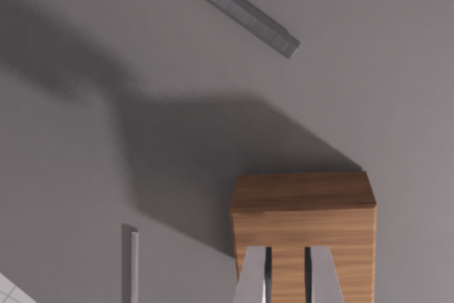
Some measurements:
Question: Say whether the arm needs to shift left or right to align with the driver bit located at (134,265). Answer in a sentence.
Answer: Aligning the TCP with the driver bit located at (134,265) requires a shift to the left.

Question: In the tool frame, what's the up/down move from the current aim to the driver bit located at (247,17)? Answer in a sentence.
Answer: In the gripper frame, the vertical correction needed to align with the driver bit located at (247,17) is 7.9 cm up.

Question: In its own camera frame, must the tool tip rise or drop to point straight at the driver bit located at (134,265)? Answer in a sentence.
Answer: For the fingers to point right at the driver bit located at (134,265), the wrist-cam view says move down.

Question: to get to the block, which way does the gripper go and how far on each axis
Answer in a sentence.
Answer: In the end effector's own frame, reaching the block takes a move of 0.8 cm right, 0.8 cm up and 1.3 cm forward.

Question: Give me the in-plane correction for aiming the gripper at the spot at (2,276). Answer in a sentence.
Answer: Aiming the tool tip at the spot at (2,276) without moving forward requires 13.9 cm left and 4.4 cm down.

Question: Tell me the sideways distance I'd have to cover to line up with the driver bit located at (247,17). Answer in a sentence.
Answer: Seen from the wrist camera, the driver bit located at (247,17) is offset from the fingertips by 1.5 cm left.

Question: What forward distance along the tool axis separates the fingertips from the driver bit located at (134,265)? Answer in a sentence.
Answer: Only counting the approach direction, the driver bit located at (134,265) is forward of the fingertip plane by 4.3 cm.

